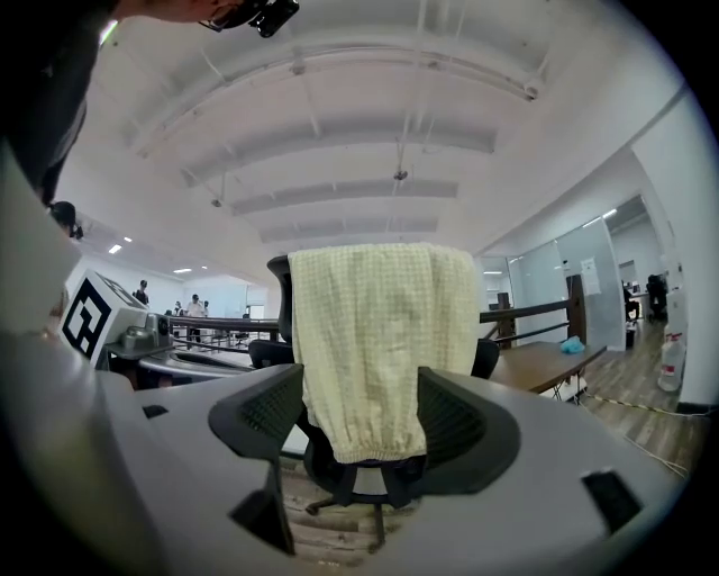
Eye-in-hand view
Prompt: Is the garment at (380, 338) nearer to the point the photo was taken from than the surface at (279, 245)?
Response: Yep

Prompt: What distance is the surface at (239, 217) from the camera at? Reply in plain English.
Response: I'd say 12.9 feet.

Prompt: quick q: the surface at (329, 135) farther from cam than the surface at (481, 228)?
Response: Nope

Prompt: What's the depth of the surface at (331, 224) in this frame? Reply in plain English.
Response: I'd say 14.6 feet.

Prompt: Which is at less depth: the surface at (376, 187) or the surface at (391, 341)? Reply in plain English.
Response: The surface at (391, 341) is nearer the lens.

